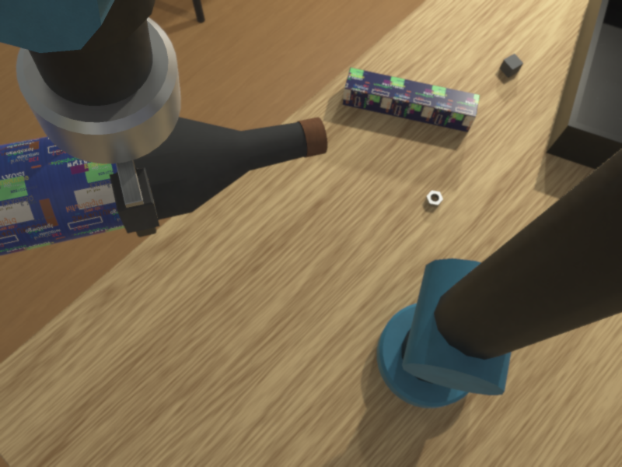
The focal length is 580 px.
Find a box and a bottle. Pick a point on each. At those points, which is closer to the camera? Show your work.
Box: at (410, 100), depth ≈ 81.1 cm
Bottle: at (176, 171), depth ≈ 40.8 cm
Compare the depths: 40.8 < 81.1
Closer to the camera: bottle
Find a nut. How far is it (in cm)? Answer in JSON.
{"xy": [436, 195], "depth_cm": 80.0}
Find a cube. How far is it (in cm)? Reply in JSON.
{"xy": [511, 65], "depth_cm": 85.9}
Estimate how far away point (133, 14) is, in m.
0.236
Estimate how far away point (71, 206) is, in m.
0.395
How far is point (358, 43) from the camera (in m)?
1.979
